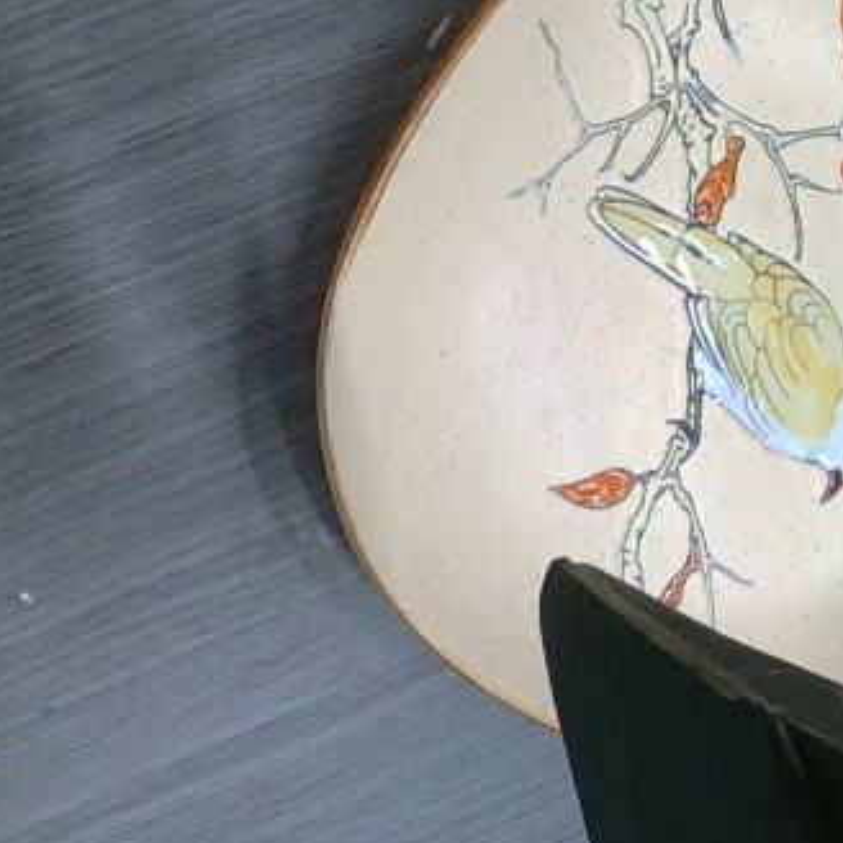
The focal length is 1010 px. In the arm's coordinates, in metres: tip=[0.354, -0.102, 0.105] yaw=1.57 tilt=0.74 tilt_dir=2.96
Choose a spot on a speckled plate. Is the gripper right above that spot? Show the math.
Speckled plate: at (713, 309)
Going straight down, the gripper lands at: (195, 473)
Gap right in the picture ≈ 0.125 m
Gap up in the picture ≈ 0.038 m
Picture right, in the arm's axes = (cos(yaw), sin(yaw)) = (cos(1.57), sin(1.57)) = (0.001, 1.000)
Picture up, in the arm's axes = (-sin(yaw), cos(yaw)) = (-1.000, 0.001)
Move = gap right · picture right + gap up · picture up = 0.125 · (0.001, 1.000) + 0.038 · (-1.000, 0.001) = (-0.038, 0.125) m
Target = tip + move = (0.354, -0.102) + (-0.038, 0.125) = (0.316, 0.023) m
Distance to move = √((-0.038)² + 0.125²) = 0.131 m
Lined up (within 0.02 m)? 0.131 ≥ 0.02, so no
